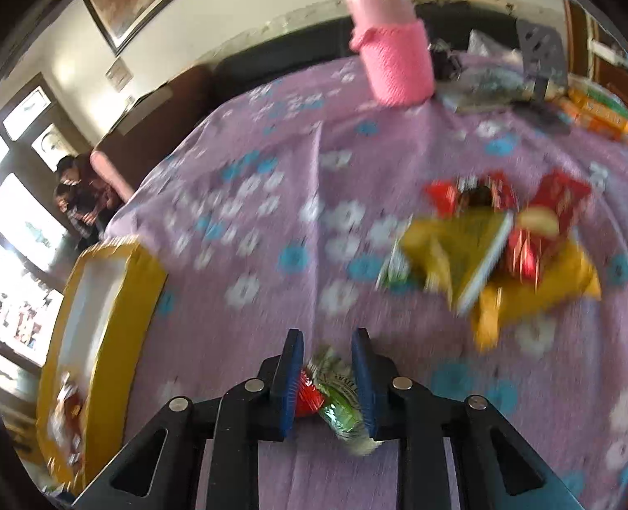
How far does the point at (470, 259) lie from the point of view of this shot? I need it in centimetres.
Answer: Depth: 8.7 cm.
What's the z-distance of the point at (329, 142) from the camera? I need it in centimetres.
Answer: Looks like 21.9 cm.
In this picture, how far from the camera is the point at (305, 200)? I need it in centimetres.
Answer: Approximately 19.1 cm.
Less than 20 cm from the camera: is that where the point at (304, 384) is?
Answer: yes
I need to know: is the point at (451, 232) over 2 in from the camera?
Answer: yes
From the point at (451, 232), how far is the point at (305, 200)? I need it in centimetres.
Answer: Roughly 11.7 cm in a straight line.
